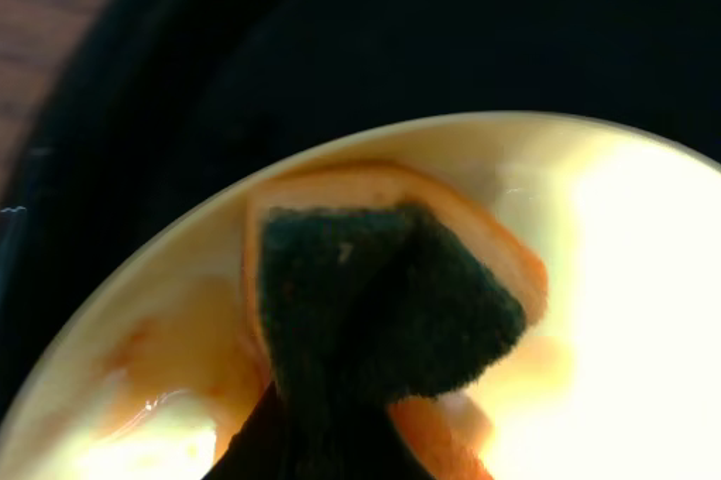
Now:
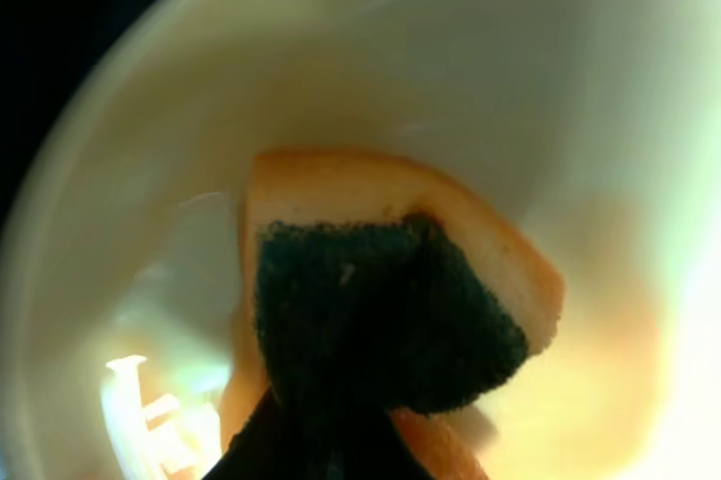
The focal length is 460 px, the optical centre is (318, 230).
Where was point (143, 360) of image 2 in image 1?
out of view
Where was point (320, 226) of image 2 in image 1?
moved
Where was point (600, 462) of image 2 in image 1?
out of view
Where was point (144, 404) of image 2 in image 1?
out of view
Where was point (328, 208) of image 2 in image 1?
moved
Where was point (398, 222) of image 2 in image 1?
moved
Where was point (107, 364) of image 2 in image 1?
out of view
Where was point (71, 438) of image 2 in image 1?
out of view
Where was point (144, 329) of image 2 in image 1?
out of view
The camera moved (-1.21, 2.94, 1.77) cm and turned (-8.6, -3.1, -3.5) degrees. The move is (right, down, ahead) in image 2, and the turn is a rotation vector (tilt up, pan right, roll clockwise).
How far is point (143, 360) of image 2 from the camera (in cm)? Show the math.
In image 1: out of view, so can't triangulate
Depth ≈ 9.7 cm
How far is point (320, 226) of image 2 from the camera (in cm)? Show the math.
In image 1: it moved, so can't triangulate
Depth ≈ 9.0 cm
